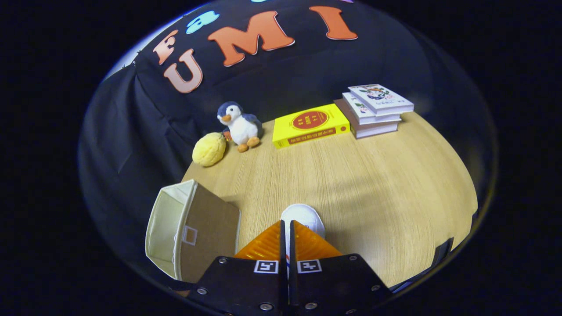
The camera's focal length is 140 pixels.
Input: Estimate depth: the spot at <297, 113>. Tell me briefly.
Output: 57.6 cm.
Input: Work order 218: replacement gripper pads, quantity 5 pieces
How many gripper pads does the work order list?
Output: The work order lists 5 pieces.
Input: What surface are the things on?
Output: A light wooden tabletop
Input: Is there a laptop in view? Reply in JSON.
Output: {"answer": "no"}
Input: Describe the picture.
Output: A gripper with orange fingers reaches over a table holding a plush penguin, a yellow ball-like object, a yellow box or book, a stack of books, a fabric bin and a round white object, with letters on a black cloth behind.
Input: Please identify which of the point at <193, 230> and the light wooden table at <373, 184> is nearest the camera. Tell me briefly.
Output: the point at <193, 230>
